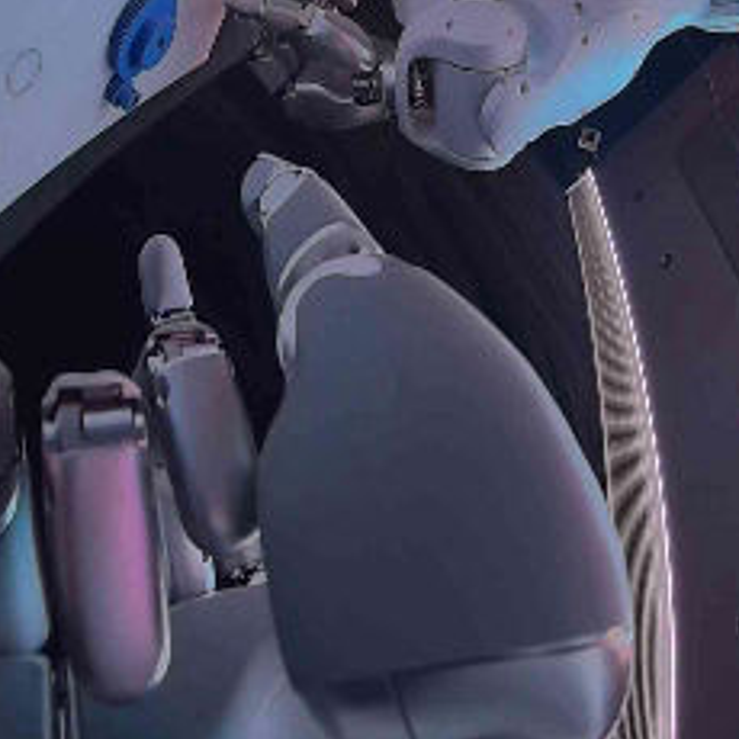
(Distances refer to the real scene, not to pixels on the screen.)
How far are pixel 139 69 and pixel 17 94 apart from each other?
0.095 m

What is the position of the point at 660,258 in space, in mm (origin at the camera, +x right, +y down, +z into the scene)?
(1427, -395, 1858)

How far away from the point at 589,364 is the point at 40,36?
205.7cm

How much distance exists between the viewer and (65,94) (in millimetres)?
194

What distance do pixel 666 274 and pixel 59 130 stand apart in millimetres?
2241

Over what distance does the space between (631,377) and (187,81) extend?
182.2 centimetres

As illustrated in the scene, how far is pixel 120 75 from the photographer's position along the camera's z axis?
0.737ft

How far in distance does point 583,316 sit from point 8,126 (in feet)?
7.324

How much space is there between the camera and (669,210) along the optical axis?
6.409 ft

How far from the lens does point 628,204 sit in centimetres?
228.3

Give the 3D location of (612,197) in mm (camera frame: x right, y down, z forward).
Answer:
(1545, -816, 2444)

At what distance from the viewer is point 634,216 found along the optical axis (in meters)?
2.170

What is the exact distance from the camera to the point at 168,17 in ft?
0.743

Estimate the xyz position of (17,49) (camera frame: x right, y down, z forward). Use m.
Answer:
(-0.160, -0.121, 0.134)

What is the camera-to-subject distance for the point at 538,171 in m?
2.509

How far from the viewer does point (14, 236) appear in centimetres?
23.6

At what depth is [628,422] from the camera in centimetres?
155.6
